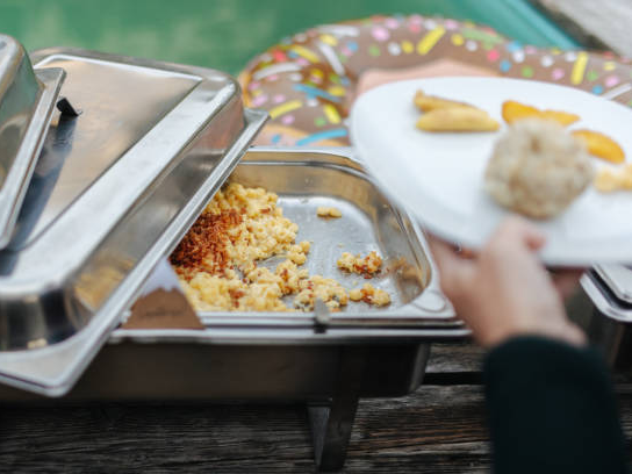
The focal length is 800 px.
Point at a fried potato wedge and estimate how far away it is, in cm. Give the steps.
Pixel: (457, 120)
Opposite edges: (417, 121), (500, 124)
Span in the image = sqrt((500 - 417)^2 + (124 - 121)^2) = 83 px
True span: about 7.0 cm
Depth = focal length * true span / span in the image = 800 * 7.0 / 83 = 67.5 cm
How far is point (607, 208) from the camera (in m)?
0.64
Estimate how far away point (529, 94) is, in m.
0.75
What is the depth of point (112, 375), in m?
0.72
